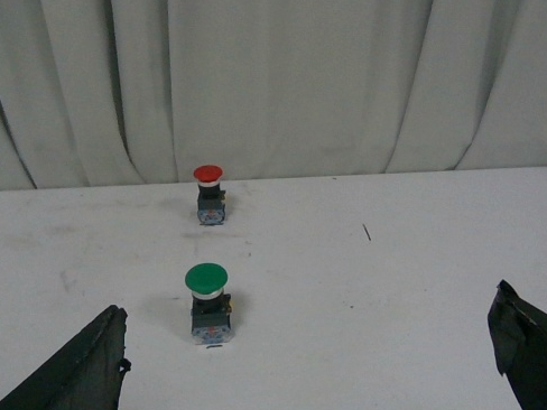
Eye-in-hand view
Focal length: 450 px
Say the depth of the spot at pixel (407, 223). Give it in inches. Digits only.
24.2
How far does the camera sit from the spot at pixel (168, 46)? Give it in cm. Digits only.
58.3
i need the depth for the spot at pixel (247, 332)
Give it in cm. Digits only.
44.2
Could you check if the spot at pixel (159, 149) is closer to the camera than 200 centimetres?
yes
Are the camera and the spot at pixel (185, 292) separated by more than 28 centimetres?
yes
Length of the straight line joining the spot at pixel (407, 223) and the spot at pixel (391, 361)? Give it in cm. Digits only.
24.5
